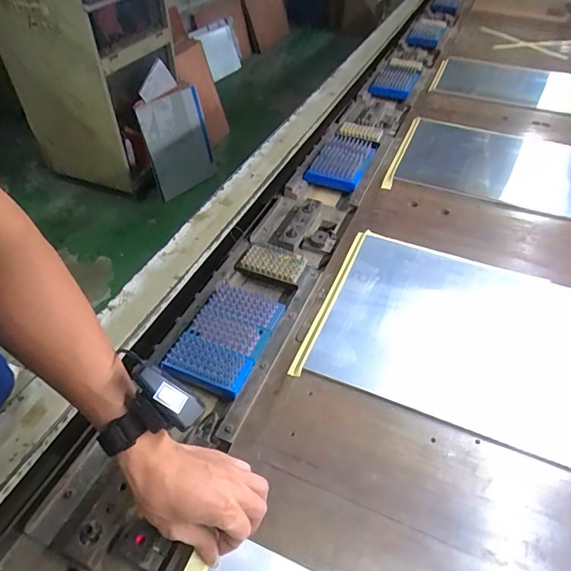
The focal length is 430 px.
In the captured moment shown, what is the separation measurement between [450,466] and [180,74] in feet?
7.59

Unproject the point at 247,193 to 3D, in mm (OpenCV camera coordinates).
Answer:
(-71, -174, 817)

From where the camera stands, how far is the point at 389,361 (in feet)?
2.01

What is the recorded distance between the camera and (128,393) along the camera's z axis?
0.40 meters

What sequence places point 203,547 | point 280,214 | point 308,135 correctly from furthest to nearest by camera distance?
point 308,135 → point 280,214 → point 203,547

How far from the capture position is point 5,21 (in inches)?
64.84

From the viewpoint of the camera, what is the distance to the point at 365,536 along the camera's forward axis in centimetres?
46.0

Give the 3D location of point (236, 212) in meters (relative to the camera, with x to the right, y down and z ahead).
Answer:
(-0.088, -0.131, 0.781)

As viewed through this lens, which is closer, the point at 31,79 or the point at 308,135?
the point at 308,135

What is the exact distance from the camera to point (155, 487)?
38.9cm

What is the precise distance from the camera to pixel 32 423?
48.2cm

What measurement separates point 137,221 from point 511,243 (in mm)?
1710

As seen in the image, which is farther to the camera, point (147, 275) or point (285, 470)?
point (147, 275)

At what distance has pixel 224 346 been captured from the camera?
609 mm

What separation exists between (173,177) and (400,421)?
1.83m

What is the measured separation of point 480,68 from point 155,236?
4.831 ft

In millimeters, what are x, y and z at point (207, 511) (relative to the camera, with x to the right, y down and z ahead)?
(-69, 202, 386)

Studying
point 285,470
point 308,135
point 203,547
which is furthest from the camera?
point 308,135

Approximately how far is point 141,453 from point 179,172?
6.210 feet

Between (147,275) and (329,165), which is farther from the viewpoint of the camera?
(329,165)

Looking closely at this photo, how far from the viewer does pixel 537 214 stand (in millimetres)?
863

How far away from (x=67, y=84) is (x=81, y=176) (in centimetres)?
43.3

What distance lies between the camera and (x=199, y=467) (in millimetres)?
409
